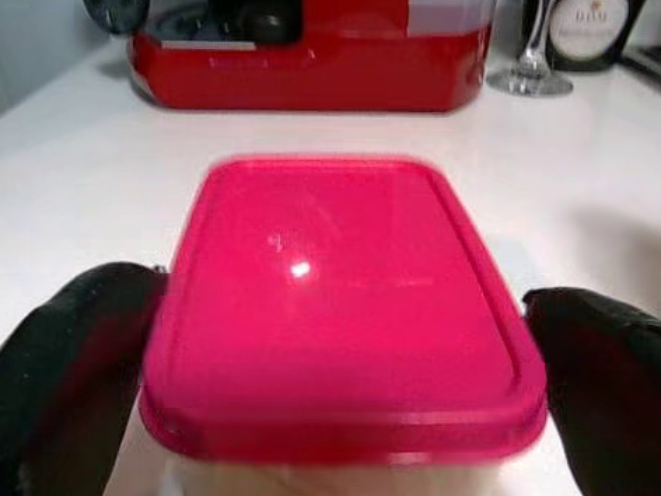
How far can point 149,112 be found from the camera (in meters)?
0.35

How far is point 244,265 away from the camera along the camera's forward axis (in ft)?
0.33

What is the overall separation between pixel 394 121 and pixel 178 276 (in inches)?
11.31

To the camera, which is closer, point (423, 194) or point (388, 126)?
point (423, 194)

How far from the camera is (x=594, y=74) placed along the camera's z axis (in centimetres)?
46.7

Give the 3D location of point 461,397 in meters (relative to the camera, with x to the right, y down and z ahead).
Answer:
(0.018, 0.020, 0.077)

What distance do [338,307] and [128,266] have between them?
0.124 feet

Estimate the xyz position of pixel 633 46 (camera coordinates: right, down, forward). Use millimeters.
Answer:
(262, -174, 500)

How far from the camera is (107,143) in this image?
0.31 metres

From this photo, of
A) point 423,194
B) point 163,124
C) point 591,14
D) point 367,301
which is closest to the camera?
point 367,301

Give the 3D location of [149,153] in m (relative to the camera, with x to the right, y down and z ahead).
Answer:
(-0.099, -0.051, 0.301)

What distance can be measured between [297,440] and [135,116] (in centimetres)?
31.5

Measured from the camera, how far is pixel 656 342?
0.245ft

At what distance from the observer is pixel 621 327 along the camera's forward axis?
0.08m

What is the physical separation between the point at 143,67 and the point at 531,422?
343 millimetres

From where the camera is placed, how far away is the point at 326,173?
0.437 feet

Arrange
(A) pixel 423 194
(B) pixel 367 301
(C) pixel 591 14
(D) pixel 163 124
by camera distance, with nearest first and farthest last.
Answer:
(B) pixel 367 301 < (A) pixel 423 194 < (D) pixel 163 124 < (C) pixel 591 14

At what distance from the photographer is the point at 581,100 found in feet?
1.35

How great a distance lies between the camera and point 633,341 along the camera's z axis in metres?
0.08

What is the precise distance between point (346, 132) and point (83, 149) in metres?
0.15

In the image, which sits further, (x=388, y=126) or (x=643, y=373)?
(x=388, y=126)

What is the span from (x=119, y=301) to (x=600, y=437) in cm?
7.3

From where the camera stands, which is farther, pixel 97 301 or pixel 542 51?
pixel 542 51
